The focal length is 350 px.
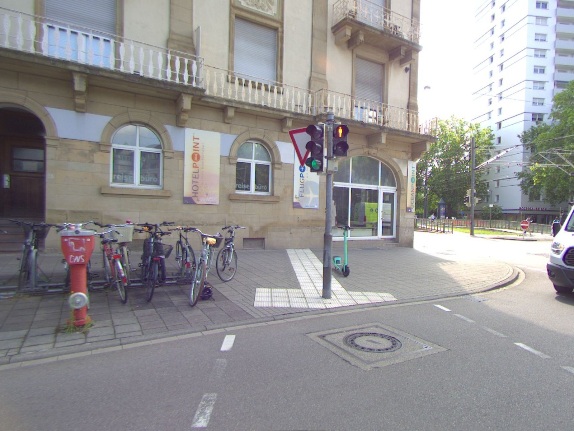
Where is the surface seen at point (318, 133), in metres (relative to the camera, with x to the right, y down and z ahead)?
(0.59, -1.47, 6.61)

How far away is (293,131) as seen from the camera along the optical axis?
6.83 meters

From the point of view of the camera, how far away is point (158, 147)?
10744 millimetres

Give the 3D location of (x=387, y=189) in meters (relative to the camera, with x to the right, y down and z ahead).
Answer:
(4.41, -1.08, 15.32)

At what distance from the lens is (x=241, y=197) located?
1175 centimetres

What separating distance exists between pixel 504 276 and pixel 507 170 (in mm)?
67036

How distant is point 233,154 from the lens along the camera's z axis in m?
11.6

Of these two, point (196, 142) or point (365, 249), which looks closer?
point (196, 142)

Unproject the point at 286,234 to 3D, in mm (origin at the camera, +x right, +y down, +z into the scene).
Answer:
(1, 651, 12683)

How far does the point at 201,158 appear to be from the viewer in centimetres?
1113

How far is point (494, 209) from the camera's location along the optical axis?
59.6 m

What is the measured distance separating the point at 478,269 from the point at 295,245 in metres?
5.96

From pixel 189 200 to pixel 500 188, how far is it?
71043 millimetres

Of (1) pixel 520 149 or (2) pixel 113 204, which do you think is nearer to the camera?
(2) pixel 113 204

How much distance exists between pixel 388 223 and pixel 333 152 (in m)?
10.5

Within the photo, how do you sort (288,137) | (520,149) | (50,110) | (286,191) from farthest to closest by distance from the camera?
(520,149)
(286,191)
(50,110)
(288,137)

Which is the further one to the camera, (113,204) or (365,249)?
(365,249)

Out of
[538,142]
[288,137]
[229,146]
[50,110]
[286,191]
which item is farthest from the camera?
[538,142]

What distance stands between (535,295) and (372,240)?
7824 mm

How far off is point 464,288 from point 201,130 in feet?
27.9

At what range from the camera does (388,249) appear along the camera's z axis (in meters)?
13.3

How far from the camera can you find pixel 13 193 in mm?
11237

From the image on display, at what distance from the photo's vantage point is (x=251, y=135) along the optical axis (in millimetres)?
12055
